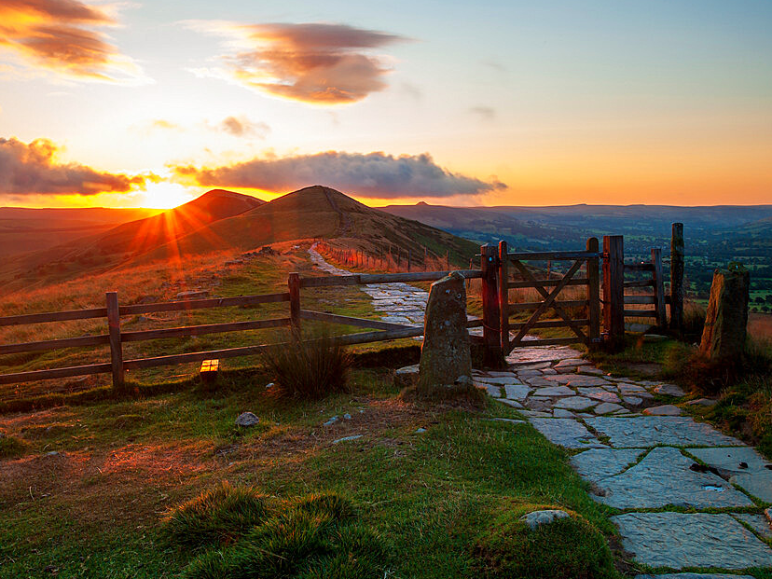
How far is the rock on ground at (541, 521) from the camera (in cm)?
323.9
